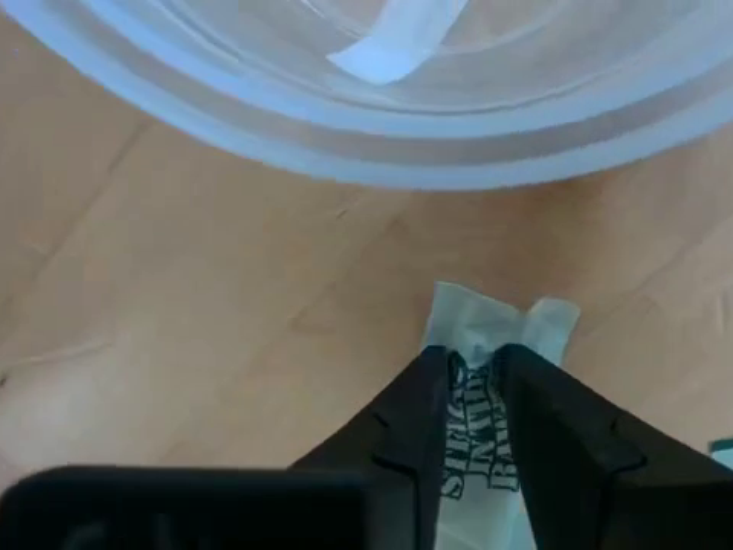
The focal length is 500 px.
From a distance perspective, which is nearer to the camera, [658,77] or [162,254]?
[658,77]

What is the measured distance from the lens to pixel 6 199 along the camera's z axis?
10.4 centimetres

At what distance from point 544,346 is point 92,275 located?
0.093 meters

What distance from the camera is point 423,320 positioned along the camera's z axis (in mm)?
99

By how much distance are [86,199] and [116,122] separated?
1.7cm

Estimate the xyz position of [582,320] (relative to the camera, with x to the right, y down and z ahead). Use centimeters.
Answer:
(4.3, 0.9, 9.4)

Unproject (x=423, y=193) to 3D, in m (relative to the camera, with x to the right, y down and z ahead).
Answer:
(0.011, -0.015, 0.093)

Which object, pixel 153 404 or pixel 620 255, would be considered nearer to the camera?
pixel 620 255

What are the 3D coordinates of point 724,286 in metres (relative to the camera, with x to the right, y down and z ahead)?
(0.068, 0.002, 0.087)

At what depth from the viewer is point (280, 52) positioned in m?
0.090

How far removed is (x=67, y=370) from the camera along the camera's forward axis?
11.3 cm

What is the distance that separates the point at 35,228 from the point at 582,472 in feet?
0.358

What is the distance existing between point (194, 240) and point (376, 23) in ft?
0.175

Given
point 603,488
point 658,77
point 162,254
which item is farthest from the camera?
point 162,254

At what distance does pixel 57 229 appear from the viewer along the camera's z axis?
0.342 ft

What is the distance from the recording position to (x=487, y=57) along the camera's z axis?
0.282ft

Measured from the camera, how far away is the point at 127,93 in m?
0.096

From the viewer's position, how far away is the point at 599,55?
0.083 meters

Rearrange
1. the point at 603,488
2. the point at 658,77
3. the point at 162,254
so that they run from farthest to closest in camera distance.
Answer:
the point at 162,254 → the point at 658,77 → the point at 603,488

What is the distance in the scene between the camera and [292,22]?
89 mm

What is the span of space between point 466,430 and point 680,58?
3.20 inches

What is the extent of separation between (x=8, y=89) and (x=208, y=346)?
60 mm
